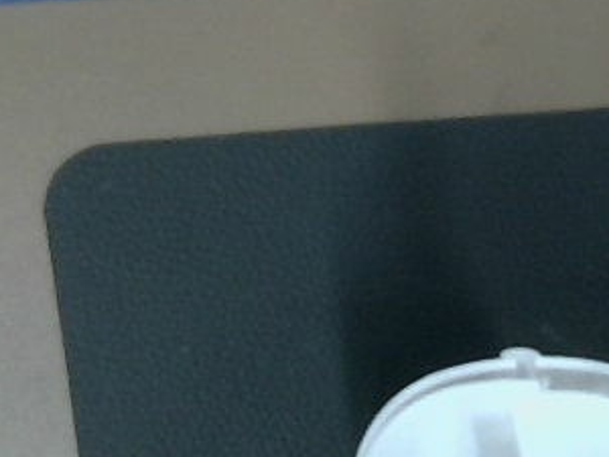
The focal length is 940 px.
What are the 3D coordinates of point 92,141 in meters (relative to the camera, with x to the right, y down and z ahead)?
(-0.035, -0.015, 0.166)

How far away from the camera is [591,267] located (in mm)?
162

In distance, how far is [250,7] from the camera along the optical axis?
161mm

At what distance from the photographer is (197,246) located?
0.548 ft

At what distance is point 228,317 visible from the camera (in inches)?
6.62

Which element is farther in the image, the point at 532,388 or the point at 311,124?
the point at 311,124

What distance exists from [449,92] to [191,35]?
0.04 metres

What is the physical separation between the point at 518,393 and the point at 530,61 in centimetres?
5.7

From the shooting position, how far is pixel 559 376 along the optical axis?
14.4cm

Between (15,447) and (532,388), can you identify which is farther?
(15,447)

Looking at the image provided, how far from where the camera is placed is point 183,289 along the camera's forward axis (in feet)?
0.55

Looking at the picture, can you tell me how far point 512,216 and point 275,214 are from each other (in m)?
0.04

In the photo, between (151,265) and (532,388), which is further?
(151,265)

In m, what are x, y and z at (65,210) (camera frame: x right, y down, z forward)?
(-0.040, -0.003, 0.168)

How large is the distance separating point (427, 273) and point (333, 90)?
0.04 m

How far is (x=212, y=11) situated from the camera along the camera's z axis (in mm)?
161

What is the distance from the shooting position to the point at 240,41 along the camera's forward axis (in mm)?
162

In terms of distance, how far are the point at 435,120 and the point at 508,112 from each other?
0.01 meters

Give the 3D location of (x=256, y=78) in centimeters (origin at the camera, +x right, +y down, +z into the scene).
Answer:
(-0.8, -2.5, 16.2)

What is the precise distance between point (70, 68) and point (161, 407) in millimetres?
60

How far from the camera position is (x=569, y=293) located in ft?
0.53
